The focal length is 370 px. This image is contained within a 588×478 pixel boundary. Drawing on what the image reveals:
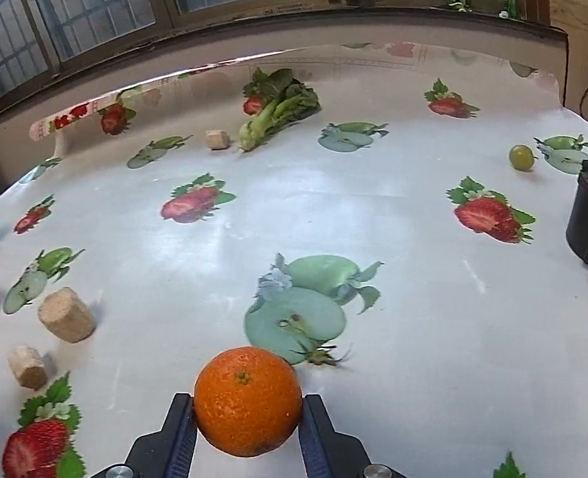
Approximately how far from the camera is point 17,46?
56.32 inches

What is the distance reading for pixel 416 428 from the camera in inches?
6.08

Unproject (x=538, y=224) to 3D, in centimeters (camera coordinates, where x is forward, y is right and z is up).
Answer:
(26.3, 20.6, 2.3)

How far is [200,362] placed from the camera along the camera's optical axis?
201 mm

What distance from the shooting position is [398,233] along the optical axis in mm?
270

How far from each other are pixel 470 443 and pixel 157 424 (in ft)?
0.534

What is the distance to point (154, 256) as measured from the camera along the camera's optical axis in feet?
0.950

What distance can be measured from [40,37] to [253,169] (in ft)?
5.522

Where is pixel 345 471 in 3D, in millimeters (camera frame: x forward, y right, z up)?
(72, 13, -52)

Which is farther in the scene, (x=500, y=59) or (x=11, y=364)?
(x=500, y=59)

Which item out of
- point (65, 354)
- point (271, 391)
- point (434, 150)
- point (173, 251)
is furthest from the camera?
point (434, 150)

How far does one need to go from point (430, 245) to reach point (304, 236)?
9.4 cm

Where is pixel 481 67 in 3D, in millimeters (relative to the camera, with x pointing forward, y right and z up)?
(467, 285, 269)

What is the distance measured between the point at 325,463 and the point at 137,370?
16.3cm

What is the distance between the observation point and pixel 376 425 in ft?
0.519

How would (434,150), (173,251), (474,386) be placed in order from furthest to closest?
(434,150) → (173,251) → (474,386)

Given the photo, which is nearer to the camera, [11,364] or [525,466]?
[525,466]

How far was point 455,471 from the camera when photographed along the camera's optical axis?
13.3cm

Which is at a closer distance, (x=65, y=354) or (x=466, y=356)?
(x=466, y=356)

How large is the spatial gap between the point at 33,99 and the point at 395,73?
5.618 ft

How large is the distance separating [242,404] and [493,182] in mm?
317

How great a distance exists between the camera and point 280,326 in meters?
0.216

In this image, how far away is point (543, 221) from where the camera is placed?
264 millimetres
